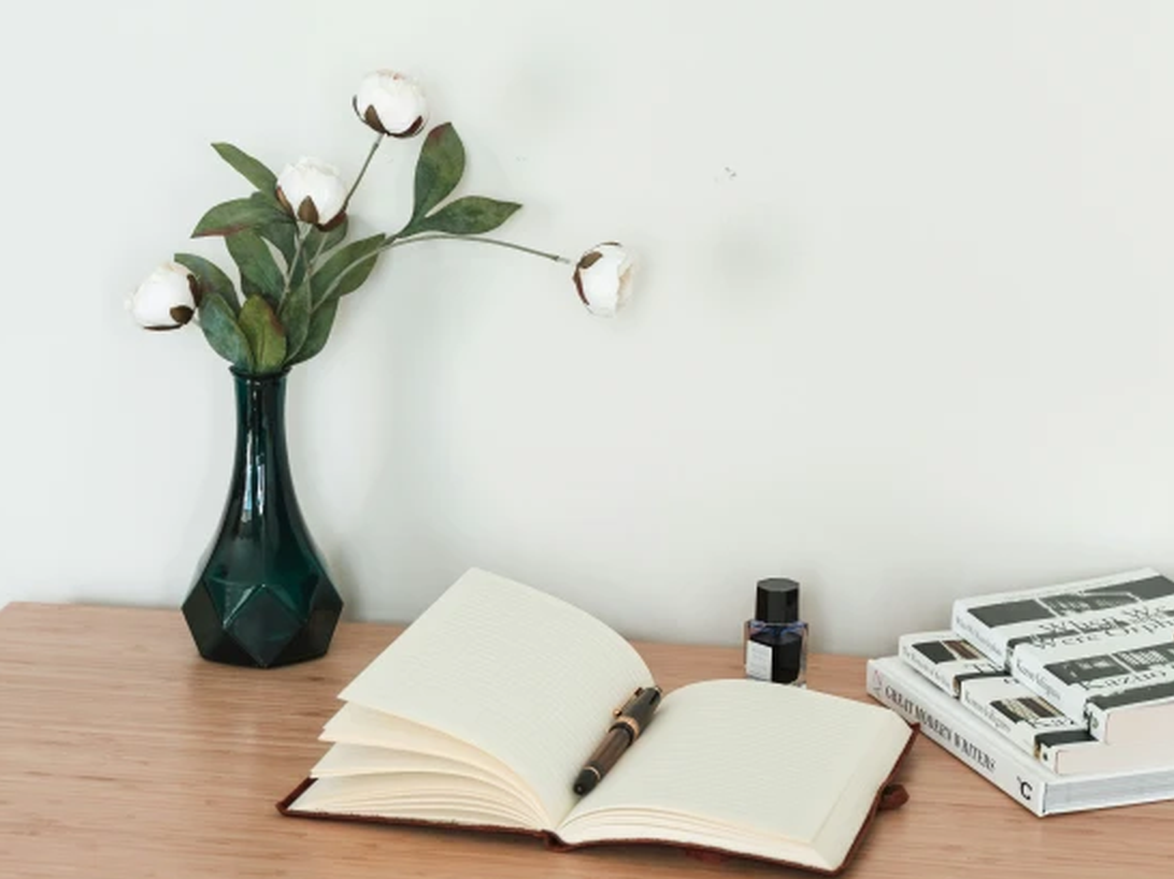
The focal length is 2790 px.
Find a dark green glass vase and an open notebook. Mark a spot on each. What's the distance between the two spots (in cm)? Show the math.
Dark green glass vase: pixel (261, 551), depth ≈ 150.0 cm
Open notebook: pixel (553, 708), depth ≈ 137.8 cm
Offset across the image ≈ 18.2 cm
Depth offset = 150.0 - 137.8 = 12.2 cm
Straight-line distance = √(offset across the image² + depth offset²) = √(18.2² + 12.2²) = 21.9 cm
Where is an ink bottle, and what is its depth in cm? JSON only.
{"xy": [775, 635], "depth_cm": 148.2}
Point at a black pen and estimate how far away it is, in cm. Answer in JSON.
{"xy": [618, 738], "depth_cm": 138.1}
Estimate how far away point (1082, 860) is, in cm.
132.5
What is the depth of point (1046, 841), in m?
1.34
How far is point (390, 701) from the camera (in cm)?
133.0
